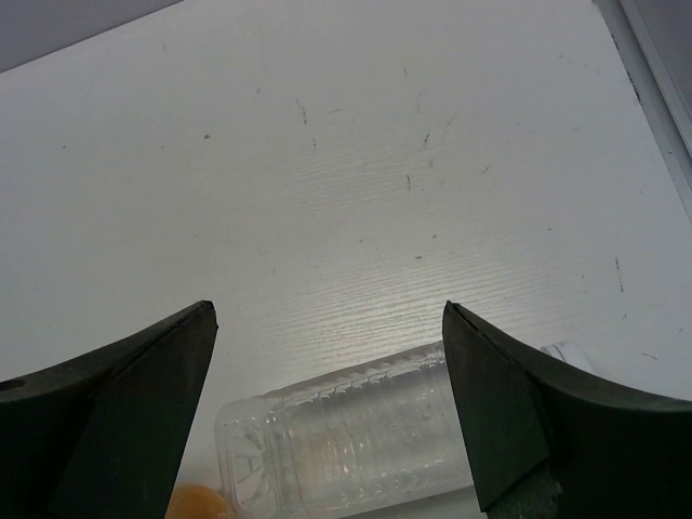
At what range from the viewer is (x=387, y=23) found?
16.65 inches

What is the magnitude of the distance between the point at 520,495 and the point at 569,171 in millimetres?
305

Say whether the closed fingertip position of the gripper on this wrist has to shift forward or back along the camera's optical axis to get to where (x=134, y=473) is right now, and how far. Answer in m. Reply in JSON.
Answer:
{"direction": "back", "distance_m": 0.057}

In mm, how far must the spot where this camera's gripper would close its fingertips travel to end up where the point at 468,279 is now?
204

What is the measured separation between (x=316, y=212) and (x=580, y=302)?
0.733 ft

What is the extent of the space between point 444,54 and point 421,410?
317 mm

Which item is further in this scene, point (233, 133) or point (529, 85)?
point (233, 133)

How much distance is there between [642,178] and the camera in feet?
1.020

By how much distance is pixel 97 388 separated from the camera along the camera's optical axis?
0.078 meters

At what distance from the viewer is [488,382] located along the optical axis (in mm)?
103

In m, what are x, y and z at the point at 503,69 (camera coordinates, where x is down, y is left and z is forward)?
(-0.173, -0.139, 0.371)

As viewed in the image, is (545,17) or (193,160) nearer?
(545,17)

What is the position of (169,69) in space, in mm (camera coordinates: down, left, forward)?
(-233, 210, 497)

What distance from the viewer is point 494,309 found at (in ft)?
1.030

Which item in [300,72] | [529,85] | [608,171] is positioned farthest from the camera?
[300,72]

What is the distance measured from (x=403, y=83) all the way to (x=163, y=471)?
379mm

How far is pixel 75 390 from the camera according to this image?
0.238 ft

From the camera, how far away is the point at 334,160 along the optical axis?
39.4 centimetres

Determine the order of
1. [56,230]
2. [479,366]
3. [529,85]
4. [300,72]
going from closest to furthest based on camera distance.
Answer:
[479,366]
[529,85]
[300,72]
[56,230]

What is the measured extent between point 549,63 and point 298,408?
0.357 metres

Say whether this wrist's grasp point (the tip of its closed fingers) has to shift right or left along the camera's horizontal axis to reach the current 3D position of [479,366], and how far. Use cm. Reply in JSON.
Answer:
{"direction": "right", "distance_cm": 4.1}

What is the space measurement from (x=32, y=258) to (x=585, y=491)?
56.5cm

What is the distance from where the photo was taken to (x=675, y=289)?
284 millimetres

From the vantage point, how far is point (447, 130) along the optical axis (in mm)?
369

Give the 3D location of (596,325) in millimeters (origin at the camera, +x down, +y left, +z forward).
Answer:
(42, -173, 291)

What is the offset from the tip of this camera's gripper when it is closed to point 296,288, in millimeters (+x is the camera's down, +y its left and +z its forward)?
(3, 36, 217)

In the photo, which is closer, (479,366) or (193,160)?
(479,366)
